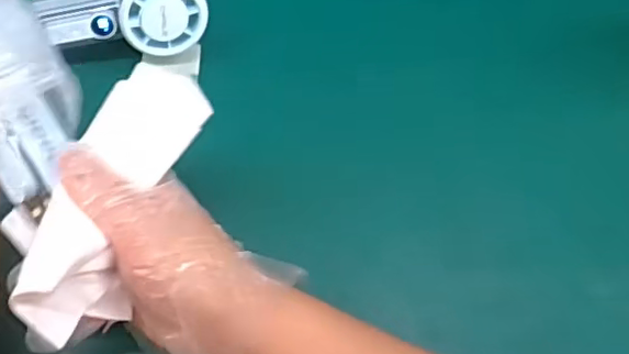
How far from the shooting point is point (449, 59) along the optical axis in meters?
1.125

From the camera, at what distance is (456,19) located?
1.077 m

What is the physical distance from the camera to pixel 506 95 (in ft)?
3.494

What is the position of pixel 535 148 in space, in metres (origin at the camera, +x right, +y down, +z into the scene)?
(0.306, -0.049, 1.036)

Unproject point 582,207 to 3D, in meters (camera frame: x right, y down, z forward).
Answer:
(0.347, 0.031, 0.992)

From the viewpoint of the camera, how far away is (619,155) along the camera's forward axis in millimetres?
912

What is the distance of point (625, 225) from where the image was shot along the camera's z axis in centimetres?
93.8

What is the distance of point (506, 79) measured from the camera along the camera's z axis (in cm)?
104.9

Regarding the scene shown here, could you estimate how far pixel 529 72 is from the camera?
0.999 m

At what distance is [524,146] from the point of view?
41.45 inches

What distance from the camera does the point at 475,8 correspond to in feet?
3.387
